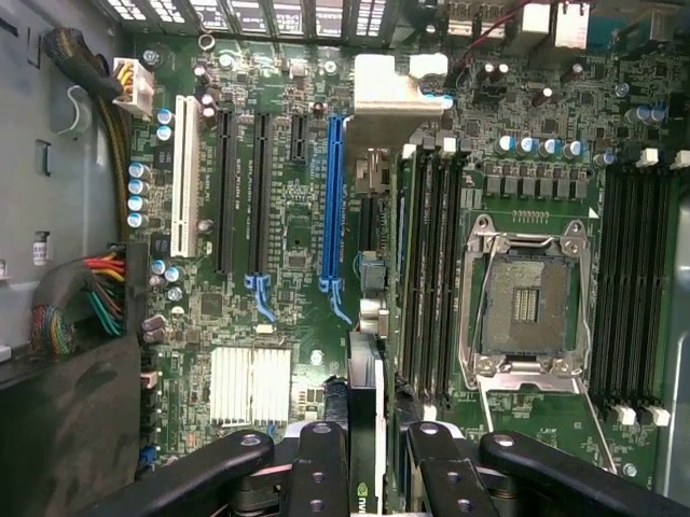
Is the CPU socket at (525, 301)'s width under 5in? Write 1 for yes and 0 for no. 1
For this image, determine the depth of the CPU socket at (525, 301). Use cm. 24.8
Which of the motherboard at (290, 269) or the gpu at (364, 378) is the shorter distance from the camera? gpu
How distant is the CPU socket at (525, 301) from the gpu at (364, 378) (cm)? 15.0
